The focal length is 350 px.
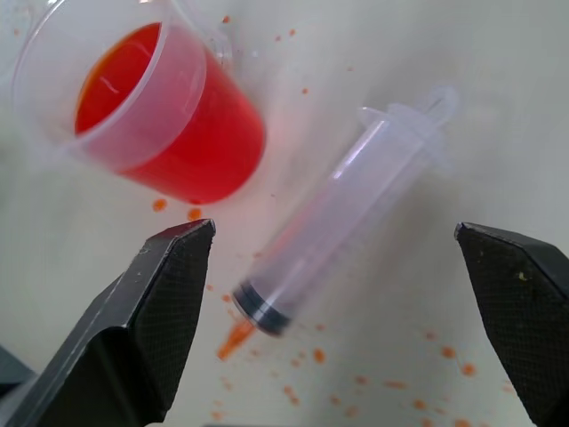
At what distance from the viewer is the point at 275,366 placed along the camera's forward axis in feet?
0.62

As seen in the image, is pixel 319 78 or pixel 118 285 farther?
pixel 319 78

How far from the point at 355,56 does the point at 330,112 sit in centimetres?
3.8

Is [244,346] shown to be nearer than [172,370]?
No

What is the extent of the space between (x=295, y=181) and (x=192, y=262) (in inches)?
4.90

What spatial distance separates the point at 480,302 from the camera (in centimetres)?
9.1

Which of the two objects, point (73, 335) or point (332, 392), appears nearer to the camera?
point (73, 335)

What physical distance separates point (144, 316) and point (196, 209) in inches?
6.60

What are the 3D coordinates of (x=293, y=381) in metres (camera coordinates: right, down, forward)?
(0.008, 0.089, 0.186)

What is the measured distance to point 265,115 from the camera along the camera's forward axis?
0.731ft

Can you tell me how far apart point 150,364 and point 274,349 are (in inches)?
5.41

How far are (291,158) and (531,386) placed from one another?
0.518 feet

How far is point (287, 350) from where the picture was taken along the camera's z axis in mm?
188

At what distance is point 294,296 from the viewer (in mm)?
187

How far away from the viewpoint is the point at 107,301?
0.06 m

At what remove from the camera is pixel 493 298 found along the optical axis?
8.4 cm

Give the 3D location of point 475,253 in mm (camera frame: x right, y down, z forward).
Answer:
(53, 11, 94)

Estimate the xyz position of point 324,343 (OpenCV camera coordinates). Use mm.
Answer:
(24, 67, 182)

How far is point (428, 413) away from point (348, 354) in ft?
0.14

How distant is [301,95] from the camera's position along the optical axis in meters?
0.22

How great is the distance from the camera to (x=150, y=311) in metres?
0.06
